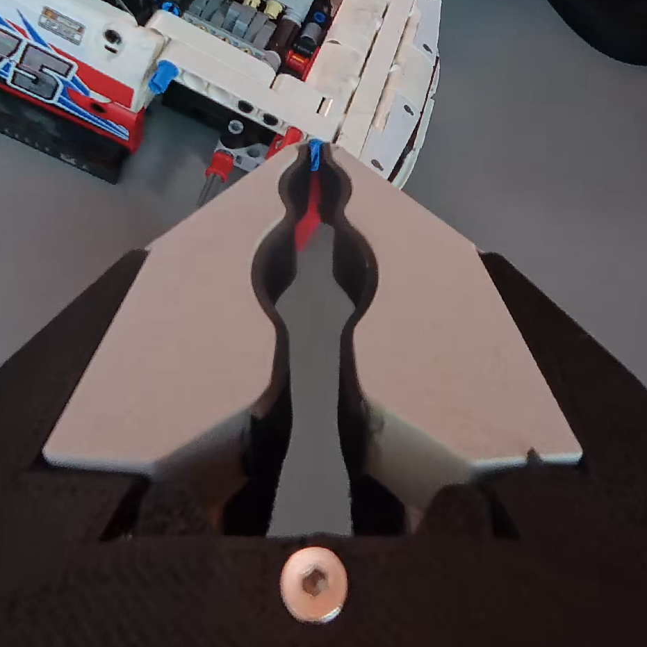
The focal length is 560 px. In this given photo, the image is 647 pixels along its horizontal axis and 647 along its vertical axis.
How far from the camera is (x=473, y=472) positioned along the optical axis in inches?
2.72

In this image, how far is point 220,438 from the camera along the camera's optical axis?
2.82 inches

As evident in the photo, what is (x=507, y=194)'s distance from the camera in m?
0.23

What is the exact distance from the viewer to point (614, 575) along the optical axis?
0.06 meters

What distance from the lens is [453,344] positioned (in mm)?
82

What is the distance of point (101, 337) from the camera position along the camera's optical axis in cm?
8.1

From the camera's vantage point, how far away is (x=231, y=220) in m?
0.10

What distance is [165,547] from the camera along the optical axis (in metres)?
0.06

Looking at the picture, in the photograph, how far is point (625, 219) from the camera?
0.25 meters

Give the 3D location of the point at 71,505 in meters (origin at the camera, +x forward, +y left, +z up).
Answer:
(0.065, 0.027, -0.018)
